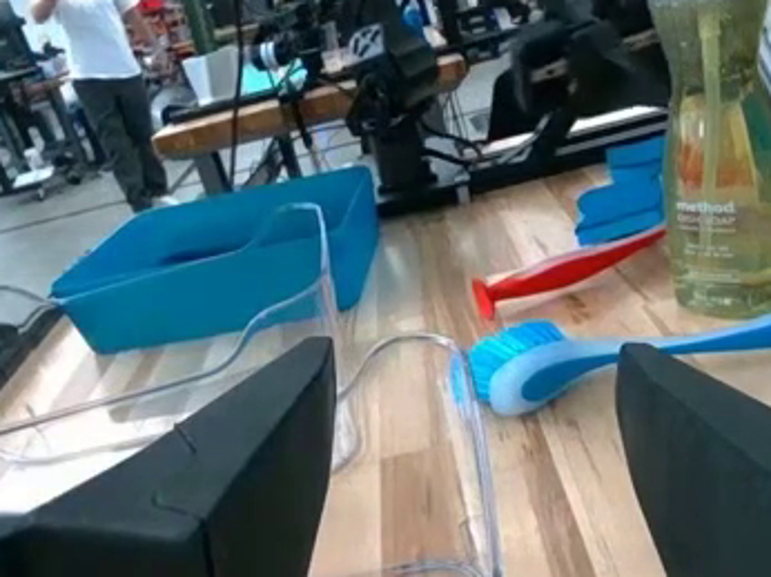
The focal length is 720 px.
If the image were mistakenly rotated 180 degrees, which side of centre would the soap bottle at (725,123) land on, left or right?
Answer: left
Is there more horizontal room between the soap bottle at (725,123) and the left edge of the photo than between it and the right edge?
Answer: yes
